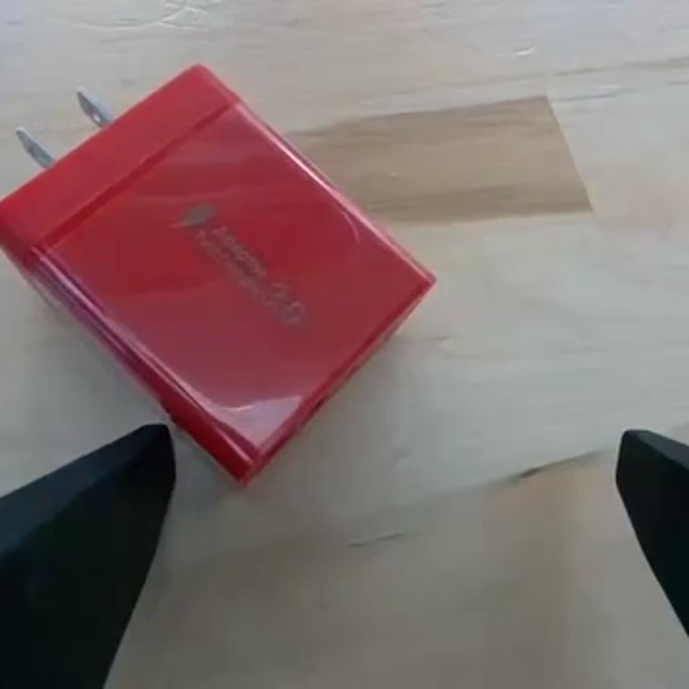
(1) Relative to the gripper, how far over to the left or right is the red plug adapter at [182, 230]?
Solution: About 0.031 m to the left, I think.
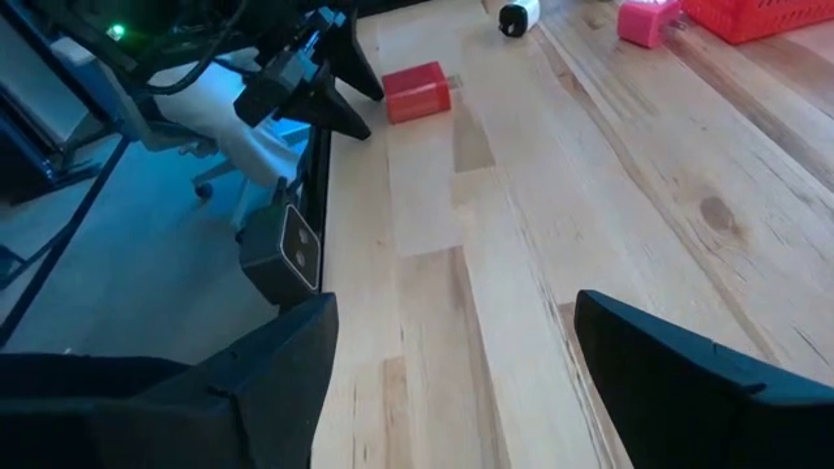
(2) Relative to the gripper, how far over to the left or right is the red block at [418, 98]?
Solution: About 0.017 m to the left, I think.
